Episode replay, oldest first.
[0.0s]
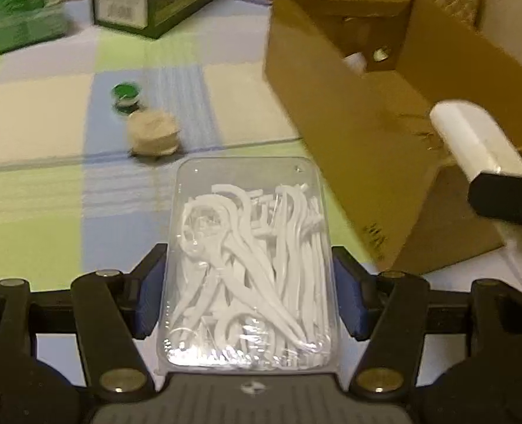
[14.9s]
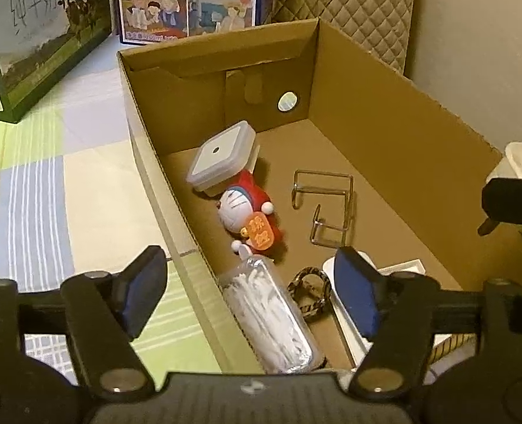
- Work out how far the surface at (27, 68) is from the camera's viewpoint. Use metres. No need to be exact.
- 0.47 m
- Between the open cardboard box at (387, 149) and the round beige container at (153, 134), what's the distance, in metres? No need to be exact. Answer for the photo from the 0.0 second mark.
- 0.22 m
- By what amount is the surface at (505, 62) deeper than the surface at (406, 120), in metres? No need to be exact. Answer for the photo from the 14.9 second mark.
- 0.37 m
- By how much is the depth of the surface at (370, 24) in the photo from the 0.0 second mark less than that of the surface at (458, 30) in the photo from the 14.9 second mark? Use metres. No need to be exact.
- 0.26 m
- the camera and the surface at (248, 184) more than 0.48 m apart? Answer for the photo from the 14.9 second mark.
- No
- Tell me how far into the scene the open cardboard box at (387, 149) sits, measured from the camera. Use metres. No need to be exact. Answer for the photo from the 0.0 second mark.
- 0.31 m
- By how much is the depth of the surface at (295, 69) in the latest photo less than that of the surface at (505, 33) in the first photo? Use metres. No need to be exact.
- 0.45 m
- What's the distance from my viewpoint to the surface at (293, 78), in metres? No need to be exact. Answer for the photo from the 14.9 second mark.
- 0.46 m
